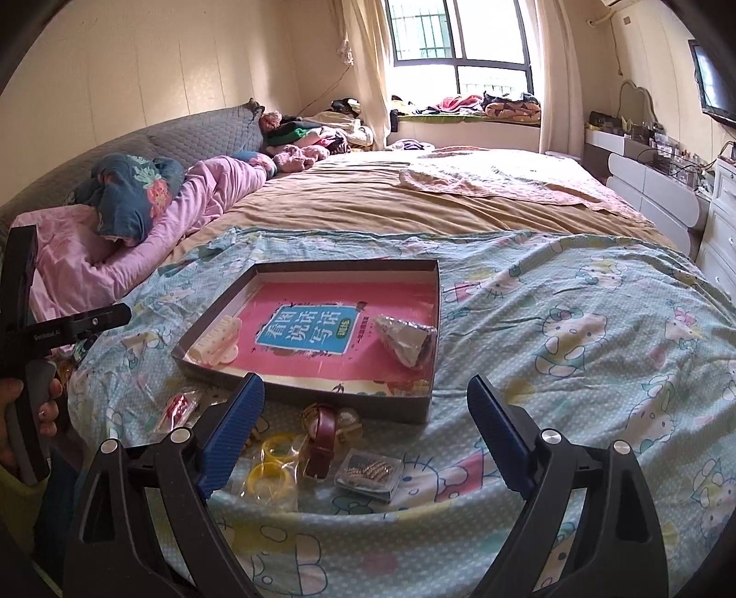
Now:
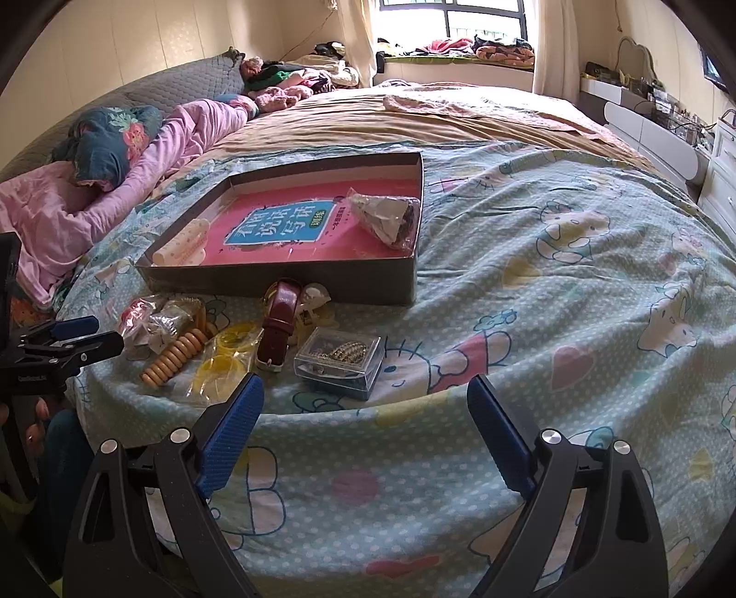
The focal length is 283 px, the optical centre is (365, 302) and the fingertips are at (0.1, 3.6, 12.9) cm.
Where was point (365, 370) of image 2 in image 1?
[389, 487]
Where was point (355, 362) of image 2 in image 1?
[382, 480]
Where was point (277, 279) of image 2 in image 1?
[314, 402]
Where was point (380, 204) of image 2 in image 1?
[402, 330]
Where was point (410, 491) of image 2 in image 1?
[419, 566]
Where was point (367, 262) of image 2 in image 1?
[391, 398]
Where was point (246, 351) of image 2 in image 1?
[291, 461]
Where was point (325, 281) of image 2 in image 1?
[355, 405]
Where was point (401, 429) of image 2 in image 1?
[415, 526]
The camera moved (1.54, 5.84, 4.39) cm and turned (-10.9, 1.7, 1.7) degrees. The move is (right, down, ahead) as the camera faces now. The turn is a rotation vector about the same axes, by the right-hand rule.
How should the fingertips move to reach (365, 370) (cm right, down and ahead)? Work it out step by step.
Match in image 1: (389, 487)
Lens distortion: too large to triangulate
Estimated depth ≈ 14.3 cm
Right of the camera = (x - centre x) × depth / focal length = (365 - 365) × 14.3 / 283 = 0.0 cm
Down from the camera = (y - centre y) × depth / focal length = (370 - 302) × 14.3 / 283 = 3.4 cm
Offset = (right, down, depth) - fingertips = (0.0, 3.4, 14.3) - (0.1, 3.6, 12.9) = (-0.1, -0.2, 1.4) cm
Would the fingertips close on that exact spot? maybe
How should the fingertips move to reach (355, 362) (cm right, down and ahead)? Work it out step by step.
Match in image 1: (382, 480)
Lens distortion: too large to triangulate
Estimated depth ≈ 14.9 cm
Right of the camera = (x - centre x) × depth / focal length = (355 - 365) × 14.9 / 283 = -0.5 cm
Down from the camera = (y - centre y) × depth / focal length = (362 - 302) × 14.9 / 283 = 3.2 cm
Offset = (right, down, depth) - fingertips = (-0.5, 3.2, 14.9) - (0.1, 3.6, 12.9) = (-0.6, -0.4, 2.0) cm
Would the fingertips close on that exact spot? no
